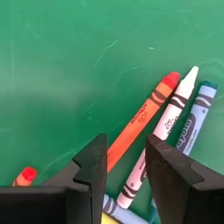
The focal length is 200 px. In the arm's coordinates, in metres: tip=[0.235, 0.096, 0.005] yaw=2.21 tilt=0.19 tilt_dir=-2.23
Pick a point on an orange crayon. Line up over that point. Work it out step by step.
Orange crayon: pixel (147, 109)
Spot straight below the gripper: (129, 141)
Gap right in the picture ≈ 0.010 m
Gap up in the picture ≈ 0.019 m
Picture right, in the arm's axes = (cos(yaw), sin(yaw)) = (cos(2.21), sin(2.21)) = (-0.597, 0.803)
Picture up, in the arm's axes = (-sin(yaw), cos(yaw)) = (-0.803, -0.597)
Move = gap right × picture right + gap up × picture up = 0.010 × (-0.597, 0.803) + 0.019 × (-0.803, -0.597) = (-0.021, -0.003) m
New position = tip + move = (0.235, 0.096) + (-0.021, -0.003) = (0.214, 0.093) m
Length of the move = √((-0.021)² + (-0.003)²) = 0.021 m
Lined up already (within 0.02 m)? 0.021 ≥ 0.02, so no
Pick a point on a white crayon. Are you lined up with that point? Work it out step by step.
White crayon: pixel (170, 118)
Spot straight below the gripper: (129, 141)
Gap right in the picture ≈ 0.024 m
Gap up in the picture ≈ 0.014 m
Picture right, in the arm's axes = (cos(yaw), sin(yaw)) = (cos(2.21), sin(2.21)) = (-0.597, 0.803)
Picture up, in the arm's axes = (-sin(yaw), cos(yaw)) = (-0.803, -0.597)
Move = gap right × picture right + gap up × picture up = 0.024 × (-0.597, 0.803) + 0.014 × (-0.803, -0.597) = (-0.026, 0.011) m
New position = tip + move = (0.235, 0.096) + (-0.026, 0.011) = (0.209, 0.107) m
Length of the move = √((-0.026)² + 0.011²) = 0.028 m
Lined up (within 0.02 m)? 0.028 ≥ 0.02, so no
